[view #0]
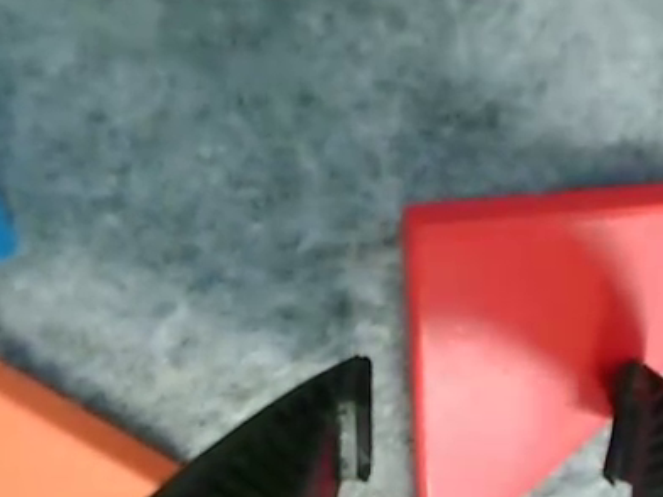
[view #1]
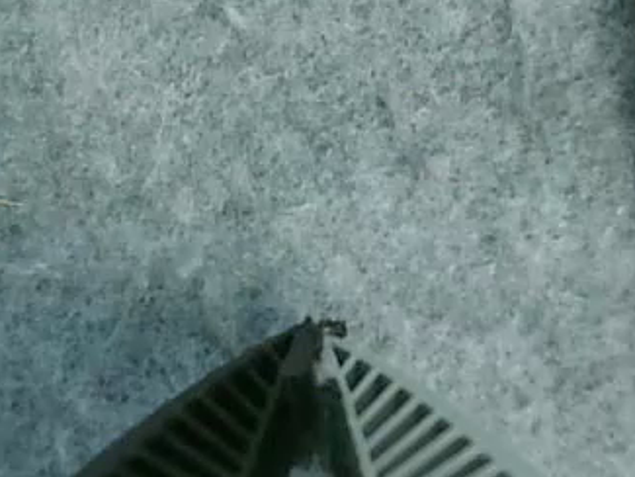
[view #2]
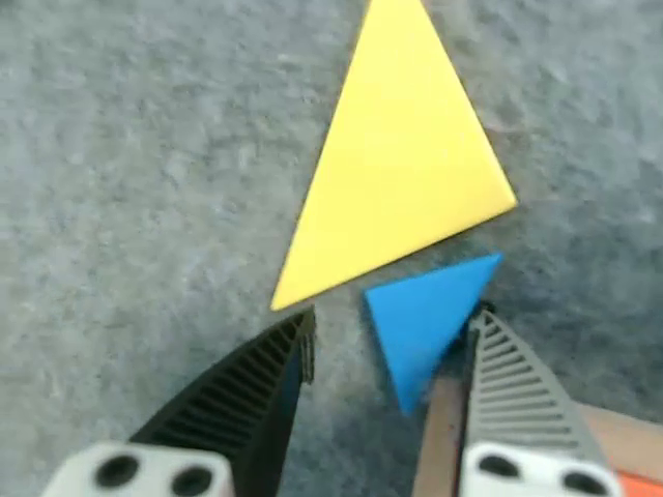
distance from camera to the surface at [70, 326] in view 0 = 12.8 cm
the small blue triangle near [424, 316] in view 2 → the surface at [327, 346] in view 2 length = 3.3 cm
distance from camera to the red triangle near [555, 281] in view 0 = 10.9 cm
